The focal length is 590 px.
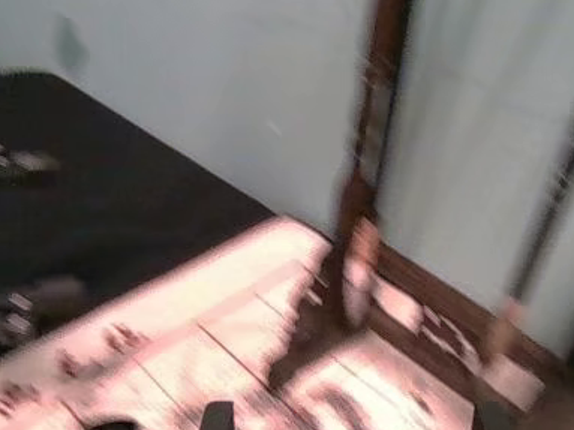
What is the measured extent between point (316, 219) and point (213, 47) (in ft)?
0.598

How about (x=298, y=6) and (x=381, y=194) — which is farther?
(x=298, y=6)

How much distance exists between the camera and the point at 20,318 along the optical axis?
27.2 centimetres

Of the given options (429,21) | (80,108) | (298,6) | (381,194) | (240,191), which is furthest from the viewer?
(80,108)

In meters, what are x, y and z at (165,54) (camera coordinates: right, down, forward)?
(-0.120, -0.159, 0.600)

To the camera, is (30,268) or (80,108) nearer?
(30,268)

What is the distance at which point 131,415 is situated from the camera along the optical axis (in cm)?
35.4

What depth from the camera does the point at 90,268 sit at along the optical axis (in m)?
0.463

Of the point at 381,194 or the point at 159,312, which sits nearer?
the point at 381,194

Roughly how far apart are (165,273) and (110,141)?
0.230 metres

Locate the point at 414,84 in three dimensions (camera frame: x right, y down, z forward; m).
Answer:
(0.086, -0.088, 0.396)

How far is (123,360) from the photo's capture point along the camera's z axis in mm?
390

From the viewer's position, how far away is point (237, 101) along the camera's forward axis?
54.9 cm

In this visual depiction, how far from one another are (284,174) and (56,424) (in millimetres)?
281

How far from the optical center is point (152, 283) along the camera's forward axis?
452 millimetres

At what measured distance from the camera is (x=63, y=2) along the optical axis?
70.2 centimetres

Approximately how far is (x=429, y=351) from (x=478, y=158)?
136mm

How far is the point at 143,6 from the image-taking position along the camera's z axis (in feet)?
1.956

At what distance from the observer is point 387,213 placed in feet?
1.503

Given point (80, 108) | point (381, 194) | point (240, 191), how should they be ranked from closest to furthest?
point (381, 194), point (240, 191), point (80, 108)

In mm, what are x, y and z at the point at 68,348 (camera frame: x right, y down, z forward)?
(-143, 88, 395)

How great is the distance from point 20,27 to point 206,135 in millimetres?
376

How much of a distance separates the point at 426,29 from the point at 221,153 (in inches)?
10.85
